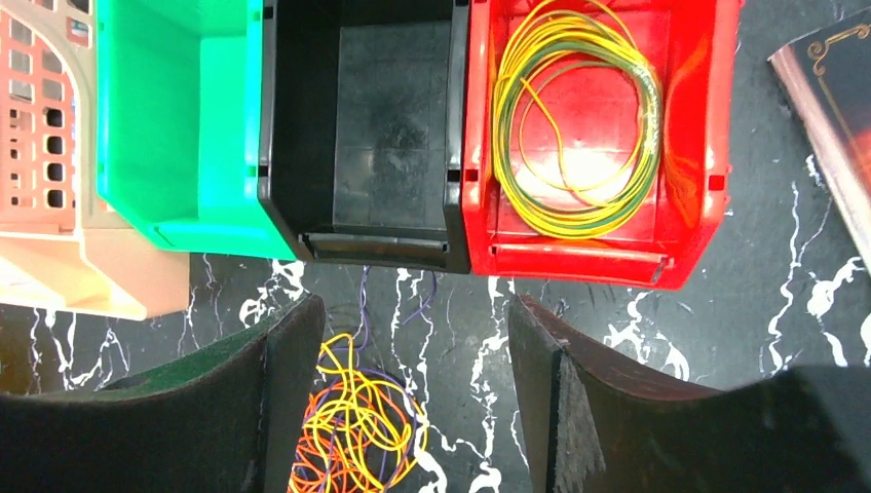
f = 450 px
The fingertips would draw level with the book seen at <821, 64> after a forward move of 14.5 centimetres.
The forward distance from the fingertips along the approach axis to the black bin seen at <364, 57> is 22.8 centimetres.
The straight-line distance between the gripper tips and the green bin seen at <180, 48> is 30.8 centimetres.
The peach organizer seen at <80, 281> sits 35.6 centimetres from the gripper's fingertips.
